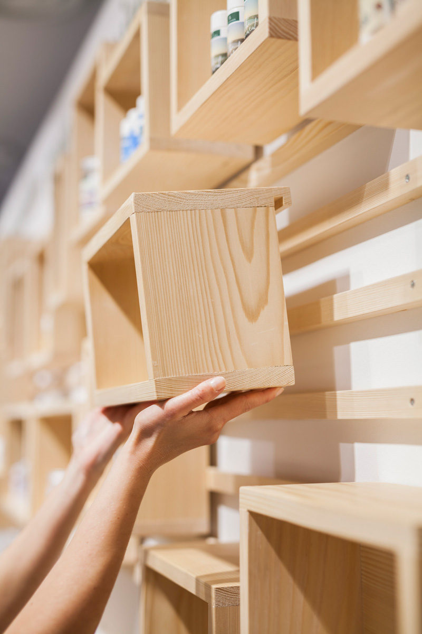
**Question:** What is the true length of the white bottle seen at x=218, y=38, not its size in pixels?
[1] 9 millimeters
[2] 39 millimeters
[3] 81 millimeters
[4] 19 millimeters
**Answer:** [3] 81 millimeters

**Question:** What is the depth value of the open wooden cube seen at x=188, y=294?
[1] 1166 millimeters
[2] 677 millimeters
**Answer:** [1] 1166 millimeters

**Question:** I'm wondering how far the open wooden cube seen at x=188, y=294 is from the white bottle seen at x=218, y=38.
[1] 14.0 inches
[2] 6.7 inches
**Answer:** [1] 14.0 inches

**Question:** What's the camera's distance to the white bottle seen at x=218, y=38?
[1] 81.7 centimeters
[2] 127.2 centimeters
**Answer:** [2] 127.2 centimeters

